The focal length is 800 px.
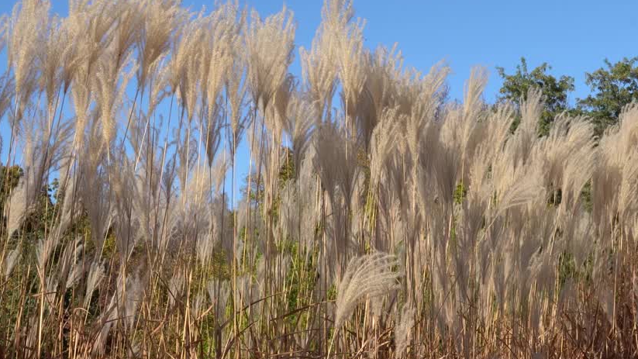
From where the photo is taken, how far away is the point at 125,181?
2584mm

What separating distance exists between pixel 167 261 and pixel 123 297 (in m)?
0.75

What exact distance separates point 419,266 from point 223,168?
90 centimetres

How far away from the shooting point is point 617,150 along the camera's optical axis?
4.69 m

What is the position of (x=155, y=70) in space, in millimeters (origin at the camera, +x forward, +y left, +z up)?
(2733, 545, 364)

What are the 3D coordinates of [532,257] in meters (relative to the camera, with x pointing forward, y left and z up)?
(3.64, -0.98, -0.36)

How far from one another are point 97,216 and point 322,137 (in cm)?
76

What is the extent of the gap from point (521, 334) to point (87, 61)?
2.26 meters

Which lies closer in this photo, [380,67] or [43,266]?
[43,266]

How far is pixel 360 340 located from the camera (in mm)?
2948

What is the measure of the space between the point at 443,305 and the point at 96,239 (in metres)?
1.37

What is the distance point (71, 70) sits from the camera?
2479mm

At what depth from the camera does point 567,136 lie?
14.2ft

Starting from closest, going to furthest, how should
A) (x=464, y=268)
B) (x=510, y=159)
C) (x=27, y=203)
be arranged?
(x=27, y=203)
(x=464, y=268)
(x=510, y=159)

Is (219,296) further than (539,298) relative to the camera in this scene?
No

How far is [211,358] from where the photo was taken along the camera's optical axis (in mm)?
3088

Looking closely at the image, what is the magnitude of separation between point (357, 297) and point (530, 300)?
5.84ft

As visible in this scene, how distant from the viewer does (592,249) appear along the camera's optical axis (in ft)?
15.7

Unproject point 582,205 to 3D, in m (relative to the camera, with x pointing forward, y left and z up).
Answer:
(4.83, -1.62, -0.16)

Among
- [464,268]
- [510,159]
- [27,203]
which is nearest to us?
[27,203]

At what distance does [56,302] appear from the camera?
2.66 m

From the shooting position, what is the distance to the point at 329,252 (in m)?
3.06
